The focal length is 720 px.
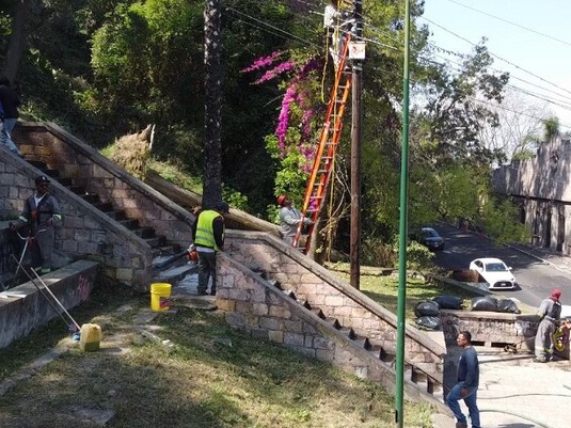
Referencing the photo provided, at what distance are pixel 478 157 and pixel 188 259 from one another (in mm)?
28342

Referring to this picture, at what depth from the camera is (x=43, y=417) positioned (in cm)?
743

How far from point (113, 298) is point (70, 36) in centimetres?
1991

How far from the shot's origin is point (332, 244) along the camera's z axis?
24.9m

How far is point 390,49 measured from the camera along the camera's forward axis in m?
22.1

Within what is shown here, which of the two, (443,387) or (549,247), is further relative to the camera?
(549,247)

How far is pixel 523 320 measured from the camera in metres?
17.0

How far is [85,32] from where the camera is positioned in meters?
28.7

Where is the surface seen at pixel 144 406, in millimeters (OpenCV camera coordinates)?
(-1581, 2159, 8191)

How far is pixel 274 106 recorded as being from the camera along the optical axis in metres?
26.2

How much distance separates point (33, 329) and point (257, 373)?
10.4ft

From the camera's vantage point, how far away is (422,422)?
35.2 feet

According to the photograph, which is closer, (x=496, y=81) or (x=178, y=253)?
(x=178, y=253)

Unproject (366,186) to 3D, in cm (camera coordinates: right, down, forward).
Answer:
(263, -90, 2328)

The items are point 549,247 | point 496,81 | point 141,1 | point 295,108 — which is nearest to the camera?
point 295,108

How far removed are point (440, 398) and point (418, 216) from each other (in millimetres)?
10610

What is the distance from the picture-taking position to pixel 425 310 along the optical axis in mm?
16167

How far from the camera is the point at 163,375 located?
9.10 meters

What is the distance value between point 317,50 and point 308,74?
2.92 feet

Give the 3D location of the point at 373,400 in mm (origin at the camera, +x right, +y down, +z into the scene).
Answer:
(1332, 2842, 10950)

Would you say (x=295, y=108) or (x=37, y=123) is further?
(x=295, y=108)

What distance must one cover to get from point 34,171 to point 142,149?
6.65 m

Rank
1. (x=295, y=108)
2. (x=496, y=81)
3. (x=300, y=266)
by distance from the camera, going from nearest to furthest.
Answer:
1. (x=300, y=266)
2. (x=295, y=108)
3. (x=496, y=81)
